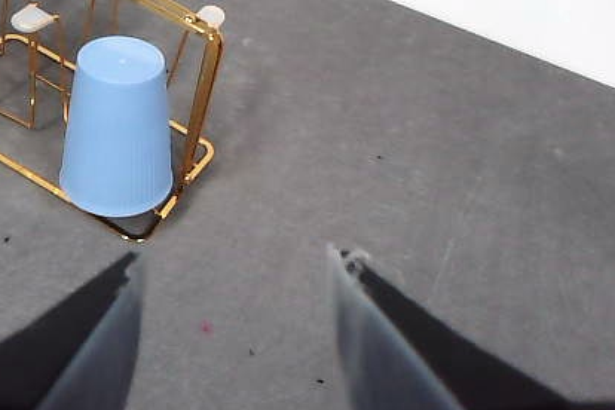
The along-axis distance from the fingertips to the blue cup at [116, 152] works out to 30 cm.
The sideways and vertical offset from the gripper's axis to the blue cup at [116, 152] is 9 cm to the left and 10 cm down.
